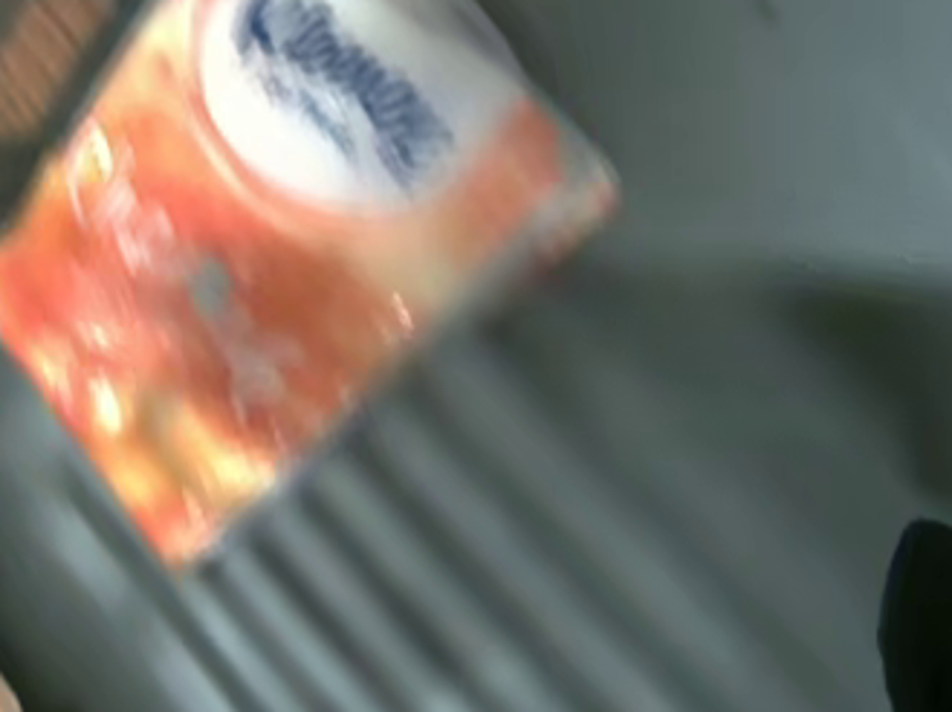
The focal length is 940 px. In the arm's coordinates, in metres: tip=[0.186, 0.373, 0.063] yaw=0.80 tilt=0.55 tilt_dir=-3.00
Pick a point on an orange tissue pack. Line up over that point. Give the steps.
Orange tissue pack: pixel (285, 212)
Going straight down, the gripper lands at: (493, 450)
Offset right in the picture ≈ -0.017 m
Offset up in the picture ≈ 0.035 m
Picture right, in the arm's axes = (cos(yaw), sin(yaw)) = (cos(0.80), sin(0.80)) = (0.697, 0.717)
Picture up, in the arm's axes = (-sin(yaw), cos(yaw)) = (-0.717, 0.697)
Move = offset right · picture right + offset up · picture up = -0.017 · (0.697, 0.717) + 0.035 · (-0.717, 0.697) = (-0.037, 0.012) m
New position = tip + move = (0.186, 0.373) + (-0.037, 0.012) = (0.149, 0.385) m
Distance to move = √((-0.037)² + 0.012²) = 0.039 m
Lined up before moving (within 0.02 m)? 0.039 ≥ 0.02, so no
